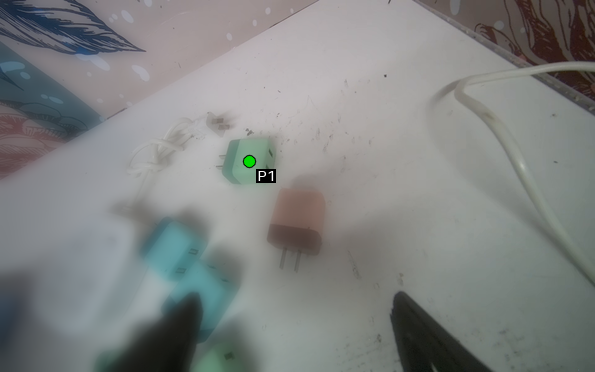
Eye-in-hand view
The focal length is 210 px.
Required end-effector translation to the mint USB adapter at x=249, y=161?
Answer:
It needs 0.04 m left, 0.01 m up and 0.13 m forward.
